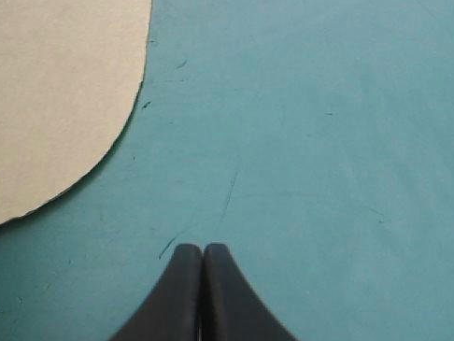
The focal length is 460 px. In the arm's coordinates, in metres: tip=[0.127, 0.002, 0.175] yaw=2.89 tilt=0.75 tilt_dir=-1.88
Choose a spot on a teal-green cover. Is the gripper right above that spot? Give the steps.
Teal-green cover: at (347, 121)
Going straight down, the gripper lands at: (184, 305)
Error right in the image ≈ 0.087 m
Error up in the image ≈ 0.099 m
Image right, in the arm's axes = (cos(yaw), sin(yaw)) = (cos(2.89), sin(2.89)) = (-0.969, 0.249)
Image up, in the arm's axes = (-sin(yaw), cos(yaw)) = (-0.249, -0.969)
Move = error right × image right + error up × image up = 0.087 × (-0.969, 0.249) + 0.099 × (-0.249, -0.969) = (-0.109, -0.074) m
Goal = tip + move = (0.127, 0.002) + (-0.109, -0.074) = (0.018, -0.072) m
Distance to move = √((-0.109)² + (-0.074)²) = 0.132 m
Lined up (within 0.02 m)? 0.132 ≥ 0.02, so no
